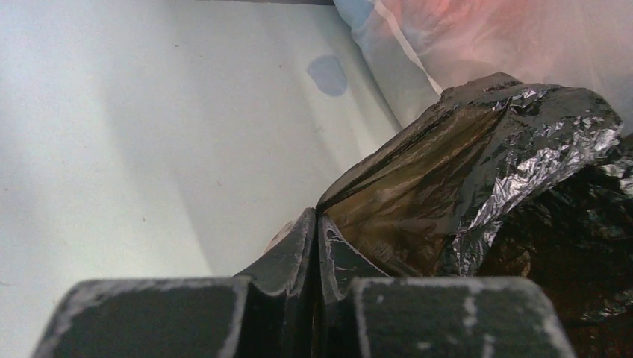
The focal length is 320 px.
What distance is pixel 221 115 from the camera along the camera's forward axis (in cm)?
34.5

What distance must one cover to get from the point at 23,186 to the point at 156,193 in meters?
0.094

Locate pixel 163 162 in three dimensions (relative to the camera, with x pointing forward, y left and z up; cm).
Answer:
(30.6, 14.8, 1.7)

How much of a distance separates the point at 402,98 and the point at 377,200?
0.303 metres

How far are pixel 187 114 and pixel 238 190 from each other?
93mm

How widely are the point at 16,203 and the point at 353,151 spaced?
1.107 ft

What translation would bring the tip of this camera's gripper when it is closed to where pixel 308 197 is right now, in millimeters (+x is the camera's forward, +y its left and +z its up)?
(228, 10, -2)

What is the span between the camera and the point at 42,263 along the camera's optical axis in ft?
0.809

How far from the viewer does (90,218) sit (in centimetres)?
26.8

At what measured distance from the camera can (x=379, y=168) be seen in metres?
0.147

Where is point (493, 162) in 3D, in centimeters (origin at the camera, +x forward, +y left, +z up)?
(13.7, -7.6, 0.8)

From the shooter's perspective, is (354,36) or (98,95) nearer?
(98,95)

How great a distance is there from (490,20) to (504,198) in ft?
0.922

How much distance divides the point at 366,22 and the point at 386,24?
0.030 m

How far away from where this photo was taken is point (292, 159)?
37.8 centimetres

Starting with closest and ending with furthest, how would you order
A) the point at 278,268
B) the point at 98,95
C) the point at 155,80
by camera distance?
the point at 278,268
the point at 98,95
the point at 155,80

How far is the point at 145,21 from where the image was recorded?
0.325m

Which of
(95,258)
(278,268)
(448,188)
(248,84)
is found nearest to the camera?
(278,268)

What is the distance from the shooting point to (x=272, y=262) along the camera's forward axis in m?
0.086

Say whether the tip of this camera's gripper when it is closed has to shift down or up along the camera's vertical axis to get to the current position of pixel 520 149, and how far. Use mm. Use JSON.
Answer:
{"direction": "up", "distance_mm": 31}

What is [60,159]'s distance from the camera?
0.871 ft

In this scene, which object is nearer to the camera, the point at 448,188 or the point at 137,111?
the point at 448,188

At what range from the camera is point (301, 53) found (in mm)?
417

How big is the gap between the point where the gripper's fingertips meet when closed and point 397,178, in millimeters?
42

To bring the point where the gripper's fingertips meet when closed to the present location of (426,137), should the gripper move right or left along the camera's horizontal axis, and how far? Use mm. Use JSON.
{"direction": "right", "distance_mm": 52}

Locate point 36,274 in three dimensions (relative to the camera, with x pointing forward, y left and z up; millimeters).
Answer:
(244, 216, -73)

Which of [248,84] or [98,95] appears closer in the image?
[98,95]
